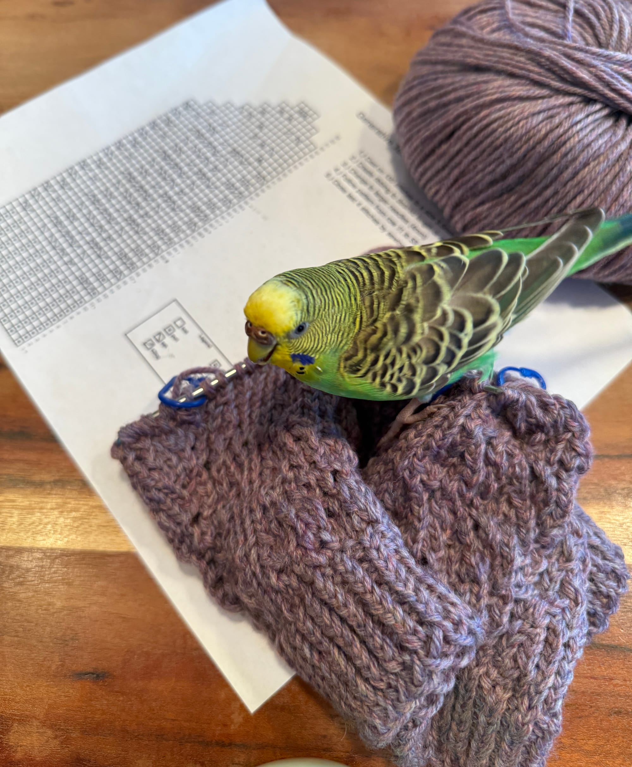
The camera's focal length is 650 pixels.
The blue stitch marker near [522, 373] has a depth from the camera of 250 millimetres.
